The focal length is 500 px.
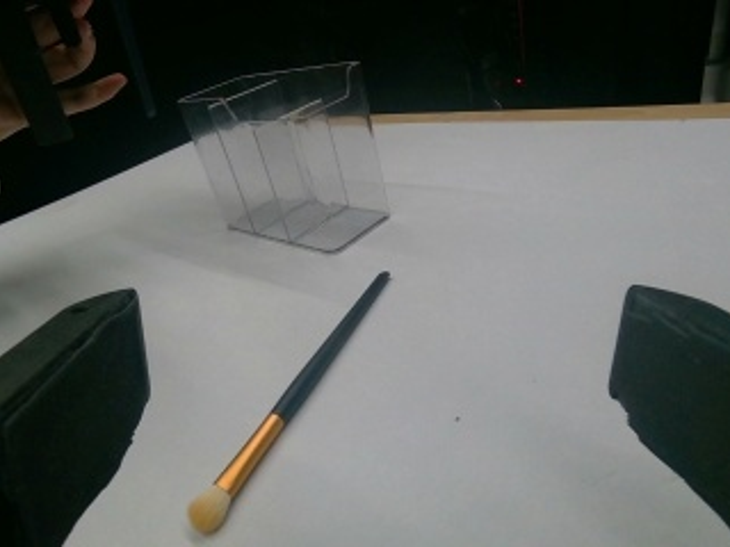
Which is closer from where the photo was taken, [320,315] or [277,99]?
[320,315]

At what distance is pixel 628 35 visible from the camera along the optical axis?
1.52 meters

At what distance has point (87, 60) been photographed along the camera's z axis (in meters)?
0.34

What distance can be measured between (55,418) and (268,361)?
174 millimetres

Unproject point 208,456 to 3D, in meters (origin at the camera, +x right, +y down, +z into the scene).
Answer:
(-0.061, 0.071, 0.188)

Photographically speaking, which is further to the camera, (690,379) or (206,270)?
(206,270)

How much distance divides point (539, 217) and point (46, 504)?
28.5 centimetres

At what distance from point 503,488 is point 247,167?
0.25 meters

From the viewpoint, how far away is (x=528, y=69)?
1.87 m

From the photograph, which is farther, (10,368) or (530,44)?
(530,44)

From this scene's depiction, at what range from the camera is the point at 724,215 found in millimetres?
260

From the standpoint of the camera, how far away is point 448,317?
23.3cm

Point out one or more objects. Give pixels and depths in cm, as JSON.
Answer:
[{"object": "organizer", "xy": [293, 156], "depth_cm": 28.3}]

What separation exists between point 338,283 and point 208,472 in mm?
127

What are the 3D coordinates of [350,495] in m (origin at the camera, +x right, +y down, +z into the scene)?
(-0.005, 0.073, 0.162)

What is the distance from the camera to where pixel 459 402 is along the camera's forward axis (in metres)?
0.19

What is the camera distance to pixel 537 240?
27.5 cm

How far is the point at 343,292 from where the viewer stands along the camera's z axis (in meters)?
0.27
